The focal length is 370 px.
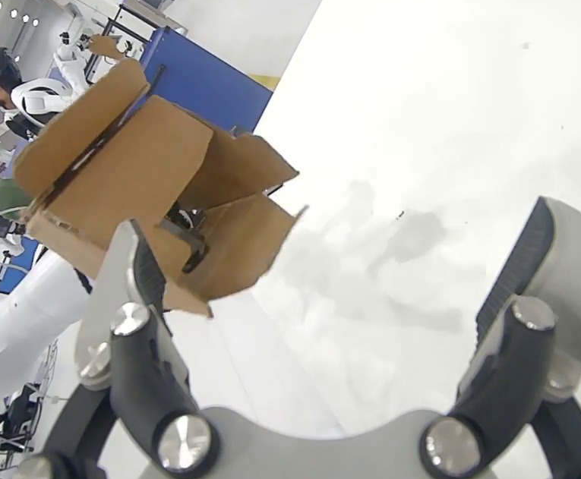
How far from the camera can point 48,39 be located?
5.077 metres

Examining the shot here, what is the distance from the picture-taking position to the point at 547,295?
74 millimetres

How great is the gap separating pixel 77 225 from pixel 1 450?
19.455 ft

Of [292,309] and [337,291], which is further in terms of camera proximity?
[292,309]

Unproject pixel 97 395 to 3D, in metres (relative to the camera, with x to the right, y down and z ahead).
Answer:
(-0.041, 0.033, 0.083)

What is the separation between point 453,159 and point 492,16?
0.174 meters

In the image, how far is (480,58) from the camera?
0.354m

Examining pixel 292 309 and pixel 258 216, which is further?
pixel 292 309

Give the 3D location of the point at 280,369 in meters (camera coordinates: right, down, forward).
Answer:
(-0.006, 0.156, 0.466)

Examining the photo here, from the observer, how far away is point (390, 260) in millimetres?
372

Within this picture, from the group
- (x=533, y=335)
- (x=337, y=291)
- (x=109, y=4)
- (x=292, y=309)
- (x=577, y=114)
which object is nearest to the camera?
(x=533, y=335)

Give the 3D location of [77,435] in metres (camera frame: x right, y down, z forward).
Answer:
(-0.042, 0.039, 0.078)

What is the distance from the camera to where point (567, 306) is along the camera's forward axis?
73 millimetres

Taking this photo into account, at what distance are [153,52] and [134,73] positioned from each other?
139.5 centimetres

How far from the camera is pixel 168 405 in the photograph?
0.070 metres

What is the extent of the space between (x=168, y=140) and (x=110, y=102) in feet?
0.101

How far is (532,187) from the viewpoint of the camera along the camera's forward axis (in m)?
0.281

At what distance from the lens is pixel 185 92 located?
1414 millimetres

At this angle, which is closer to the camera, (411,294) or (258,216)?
(258,216)

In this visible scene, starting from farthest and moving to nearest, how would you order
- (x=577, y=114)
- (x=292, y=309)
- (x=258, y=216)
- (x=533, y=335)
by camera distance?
(x=292, y=309) > (x=577, y=114) > (x=258, y=216) > (x=533, y=335)

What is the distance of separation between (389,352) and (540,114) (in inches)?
9.88

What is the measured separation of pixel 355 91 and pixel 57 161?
0.448 metres

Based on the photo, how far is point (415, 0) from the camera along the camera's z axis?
46.7 centimetres
